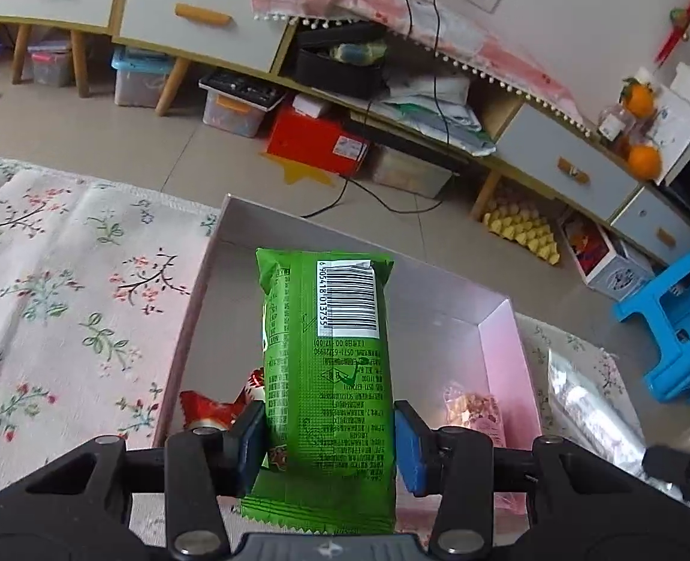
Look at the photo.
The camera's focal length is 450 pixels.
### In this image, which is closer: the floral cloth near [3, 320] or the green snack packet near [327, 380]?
green snack packet

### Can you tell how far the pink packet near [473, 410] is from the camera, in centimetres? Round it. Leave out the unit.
28

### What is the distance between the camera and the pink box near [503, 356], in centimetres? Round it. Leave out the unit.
34

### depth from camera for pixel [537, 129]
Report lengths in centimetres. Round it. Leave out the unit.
93

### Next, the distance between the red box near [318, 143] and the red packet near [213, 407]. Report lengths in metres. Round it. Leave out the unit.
0.85

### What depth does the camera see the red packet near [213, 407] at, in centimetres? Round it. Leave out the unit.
19

